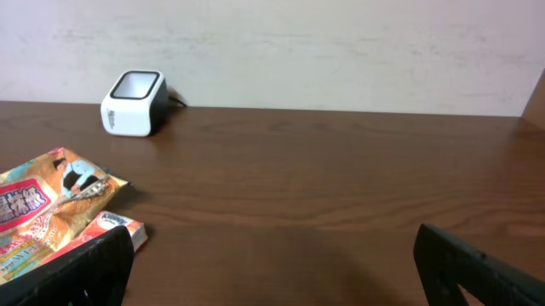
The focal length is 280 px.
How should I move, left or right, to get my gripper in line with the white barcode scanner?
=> Left.
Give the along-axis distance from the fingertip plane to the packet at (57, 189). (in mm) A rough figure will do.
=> 180 mm.
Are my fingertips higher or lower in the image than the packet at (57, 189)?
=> Lower.
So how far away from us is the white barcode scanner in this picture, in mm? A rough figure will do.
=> 452 mm.
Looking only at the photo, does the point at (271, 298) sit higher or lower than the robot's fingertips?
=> Lower.
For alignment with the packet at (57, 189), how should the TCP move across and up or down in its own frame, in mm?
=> Left 233 mm; down 90 mm.
